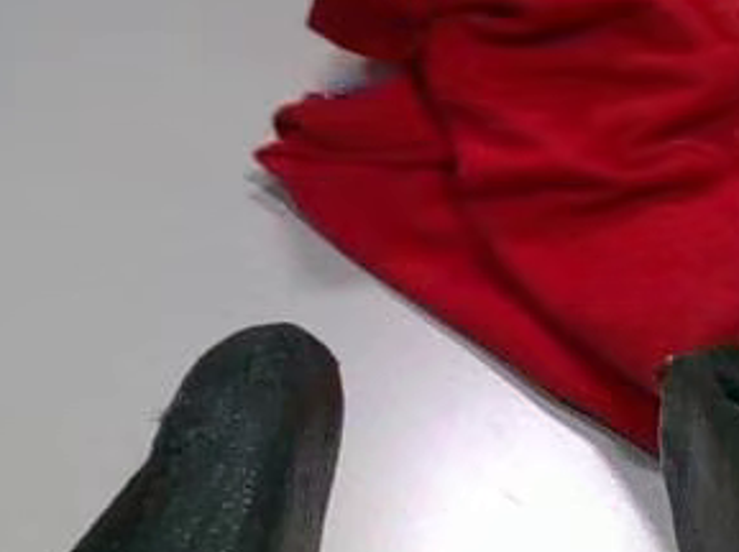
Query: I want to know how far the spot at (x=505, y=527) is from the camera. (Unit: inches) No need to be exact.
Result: ~9 in.
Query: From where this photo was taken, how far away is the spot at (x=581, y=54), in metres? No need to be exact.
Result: ~0.30 m.
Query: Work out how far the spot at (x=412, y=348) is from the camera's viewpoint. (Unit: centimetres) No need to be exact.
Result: ~27 cm.
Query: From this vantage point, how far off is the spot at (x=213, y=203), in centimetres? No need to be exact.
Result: ~34 cm.
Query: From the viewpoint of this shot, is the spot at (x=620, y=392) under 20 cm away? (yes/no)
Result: No.
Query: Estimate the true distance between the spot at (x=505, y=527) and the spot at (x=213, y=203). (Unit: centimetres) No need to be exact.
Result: ~16 cm.
